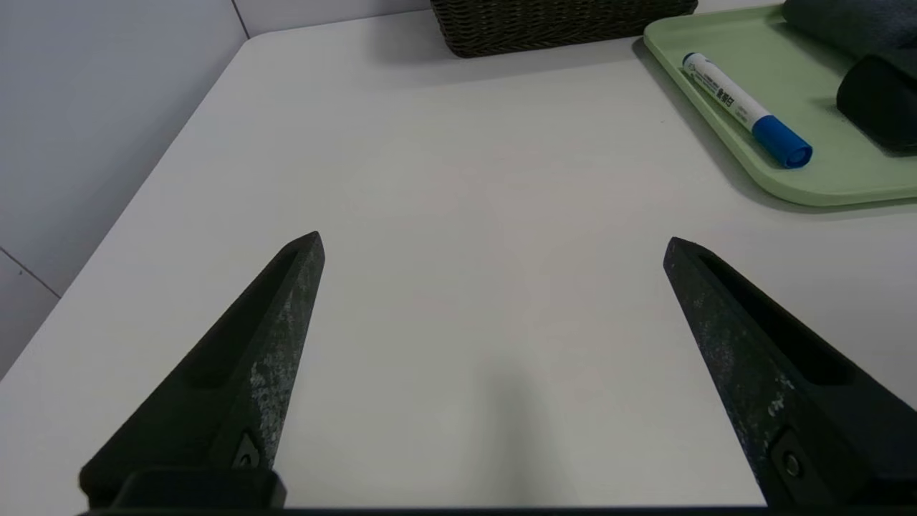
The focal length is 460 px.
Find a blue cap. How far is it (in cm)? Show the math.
Location: (788, 147)
Edges: (756, 123), (806, 164)
Size in pixels = √((806 − 756)² + (164 − 123)²) = 65 px
Actual size ≈ 3.9 cm
Distance from the camera = focal length × actual size / size in pixels = 460 × 3.9 / 65 = 27.6 cm
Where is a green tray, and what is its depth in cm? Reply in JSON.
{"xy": [788, 69], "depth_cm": 35.5}
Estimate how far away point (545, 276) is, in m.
0.245
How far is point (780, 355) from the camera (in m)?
0.080
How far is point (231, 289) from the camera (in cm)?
26.8
